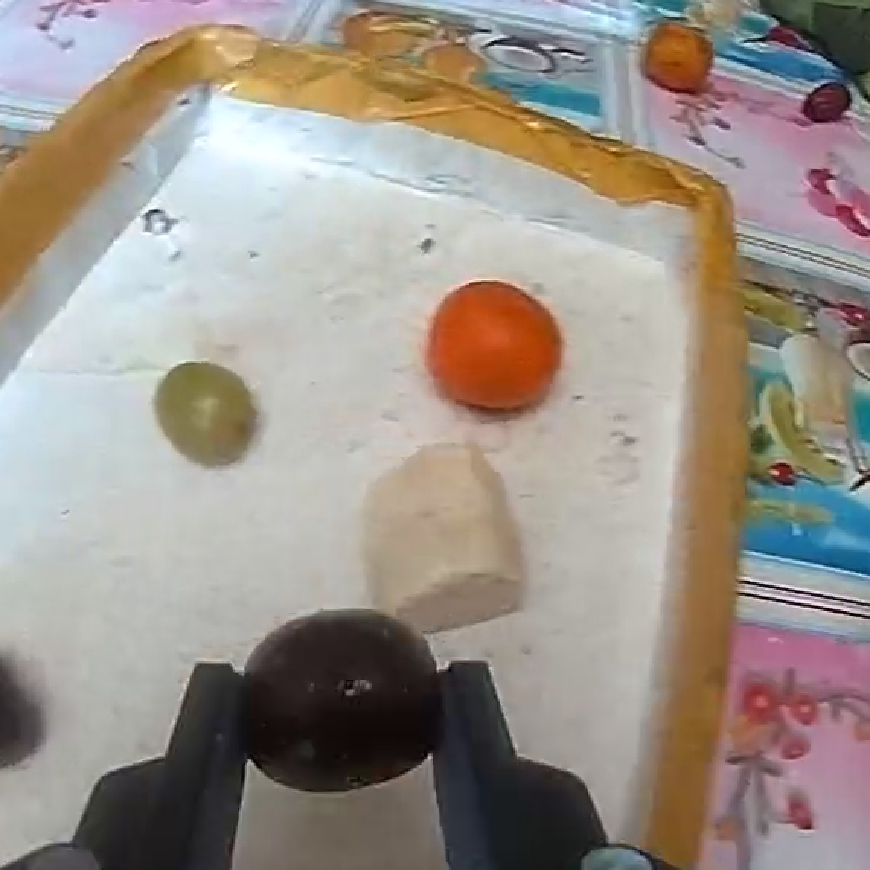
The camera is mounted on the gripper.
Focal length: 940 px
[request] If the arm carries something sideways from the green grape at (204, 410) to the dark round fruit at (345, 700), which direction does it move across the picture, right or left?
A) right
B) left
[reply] A
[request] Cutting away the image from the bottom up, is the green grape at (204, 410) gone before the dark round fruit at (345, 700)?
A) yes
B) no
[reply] B
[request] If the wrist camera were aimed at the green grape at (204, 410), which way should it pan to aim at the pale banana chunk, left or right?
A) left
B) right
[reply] B
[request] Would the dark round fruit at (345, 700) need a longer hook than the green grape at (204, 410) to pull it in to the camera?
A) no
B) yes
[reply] A
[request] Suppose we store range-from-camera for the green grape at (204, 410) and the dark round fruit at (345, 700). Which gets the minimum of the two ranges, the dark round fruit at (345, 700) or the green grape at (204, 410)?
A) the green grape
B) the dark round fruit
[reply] B
